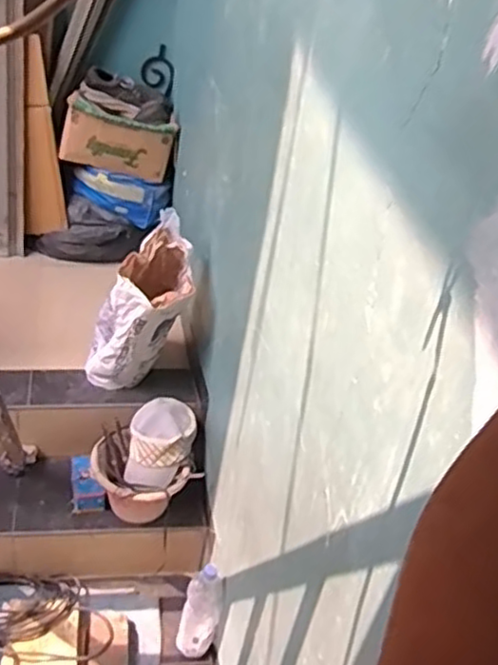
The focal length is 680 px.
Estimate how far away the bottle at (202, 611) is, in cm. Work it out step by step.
Endpoints: (213, 563), (191, 659)
Physical size ≈ 24.6 cm
Size in pixels = √((213 − 191)² + (659 − 563)²) = 98 px
Distance from the camera = focal length × physical size ÷ size in pixels = 680 × 24.6 ÷ 98 = 170.7 cm
